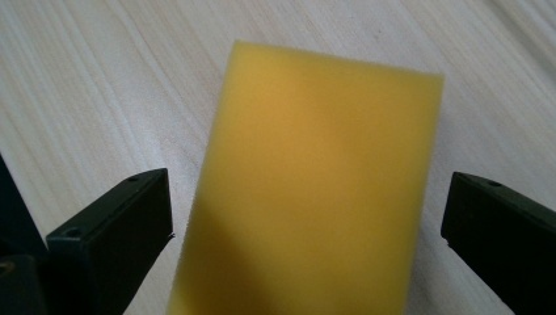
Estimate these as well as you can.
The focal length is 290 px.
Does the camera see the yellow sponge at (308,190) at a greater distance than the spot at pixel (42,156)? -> nope
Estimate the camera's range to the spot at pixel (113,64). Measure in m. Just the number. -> 0.133
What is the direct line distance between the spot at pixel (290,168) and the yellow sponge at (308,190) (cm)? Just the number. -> 0.9
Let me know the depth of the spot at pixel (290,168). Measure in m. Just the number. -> 0.094
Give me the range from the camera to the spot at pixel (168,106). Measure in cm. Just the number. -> 12.9
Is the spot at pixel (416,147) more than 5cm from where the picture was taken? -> yep
